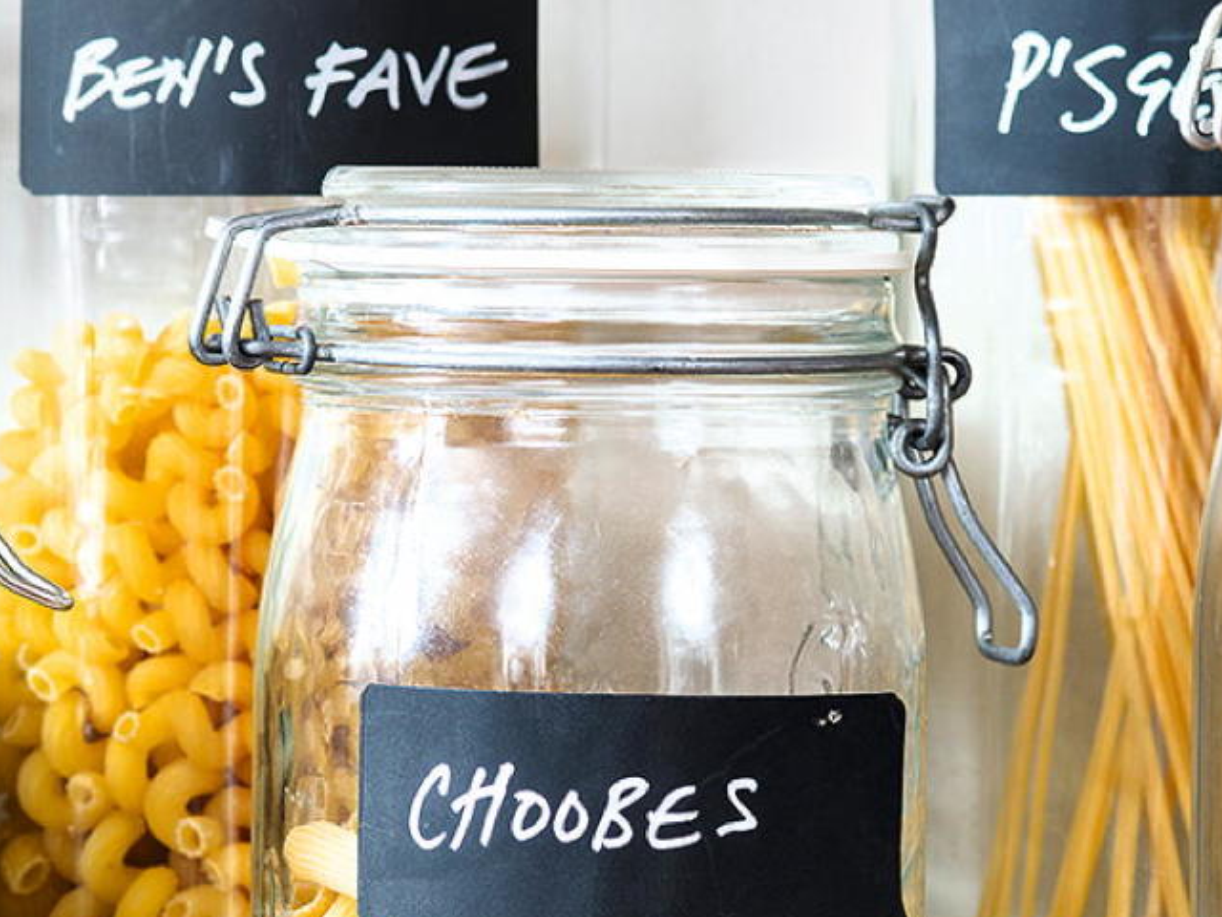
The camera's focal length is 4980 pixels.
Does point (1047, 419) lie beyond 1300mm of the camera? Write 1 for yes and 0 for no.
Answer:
0
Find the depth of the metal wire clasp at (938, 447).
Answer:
785mm
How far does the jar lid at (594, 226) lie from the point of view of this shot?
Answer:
756mm
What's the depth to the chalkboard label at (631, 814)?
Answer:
752mm
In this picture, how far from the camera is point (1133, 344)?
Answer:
840mm
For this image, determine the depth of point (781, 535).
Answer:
773mm
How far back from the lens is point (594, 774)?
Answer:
753mm
